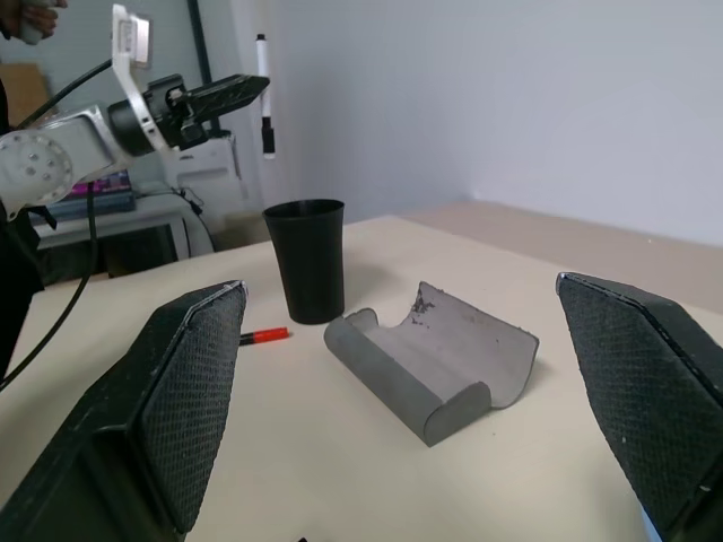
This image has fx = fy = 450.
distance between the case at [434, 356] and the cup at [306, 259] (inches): 5.8
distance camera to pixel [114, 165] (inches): 15.8
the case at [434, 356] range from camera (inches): 14.9
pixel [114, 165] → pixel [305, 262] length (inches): 7.7
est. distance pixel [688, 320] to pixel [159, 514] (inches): 3.3
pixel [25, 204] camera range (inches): 14.2
